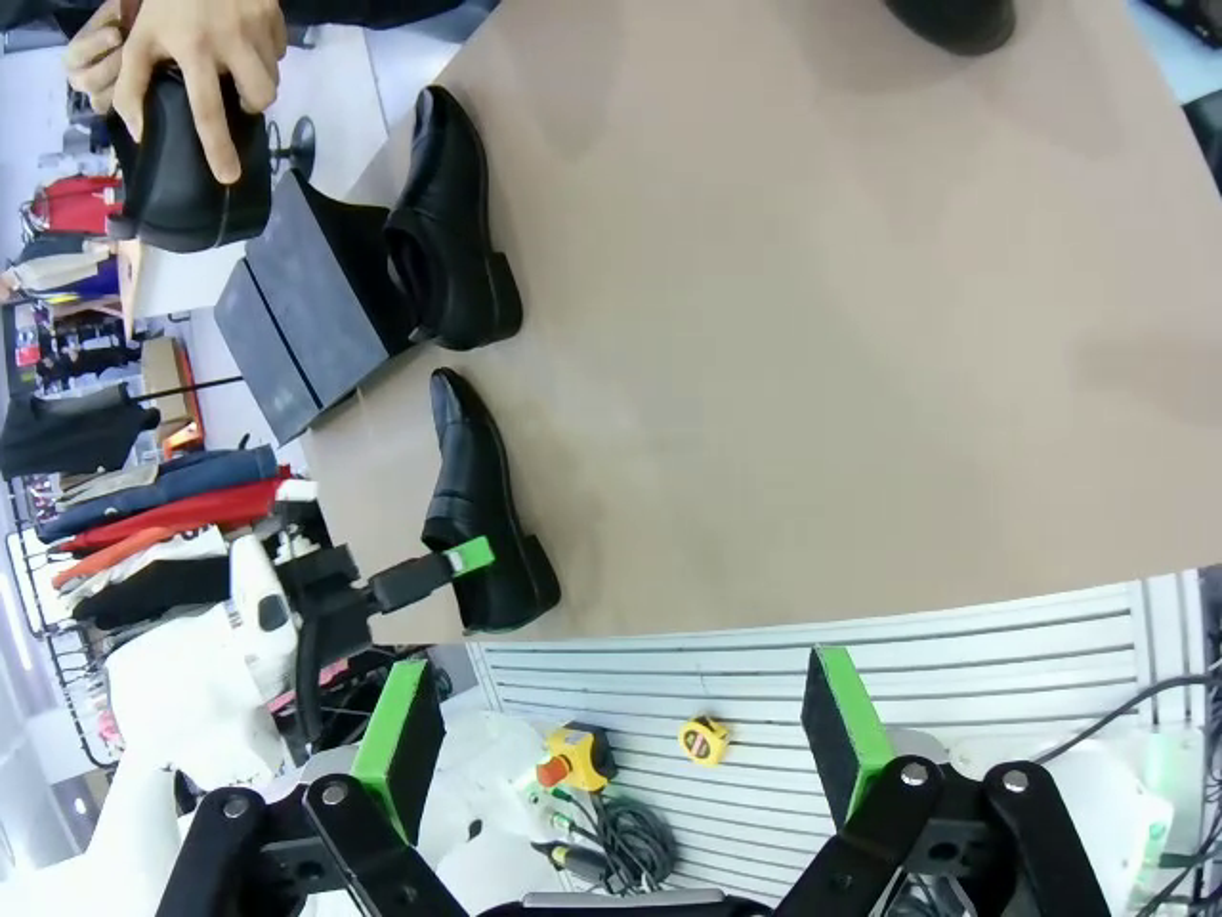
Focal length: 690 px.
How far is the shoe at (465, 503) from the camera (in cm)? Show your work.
Physical span ≈ 8.6 cm
Edge pixels: (429, 518), (510, 486)
Span in the image = √((510 − 429)² + (518 − 486)²) = 87 px
Depth = focal length × physical span / span in the image = 690 × 8.6 / 87 = 68.2 cm
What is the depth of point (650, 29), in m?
0.44
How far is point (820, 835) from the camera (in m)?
0.69
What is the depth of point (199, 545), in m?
1.64
